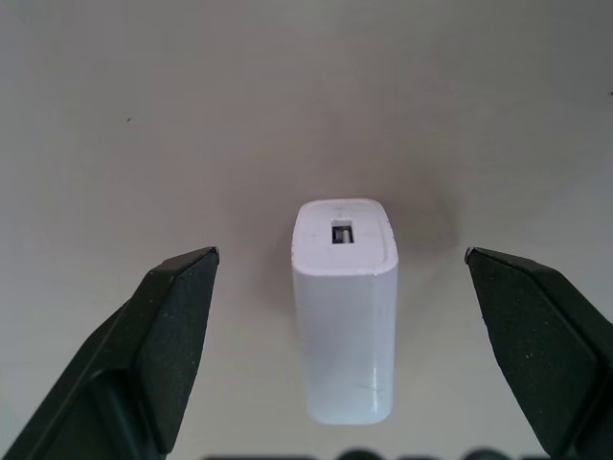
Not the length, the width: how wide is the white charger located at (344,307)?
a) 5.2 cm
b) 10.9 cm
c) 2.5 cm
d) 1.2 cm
c
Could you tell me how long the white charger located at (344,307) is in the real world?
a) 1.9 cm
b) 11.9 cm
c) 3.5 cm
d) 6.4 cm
d
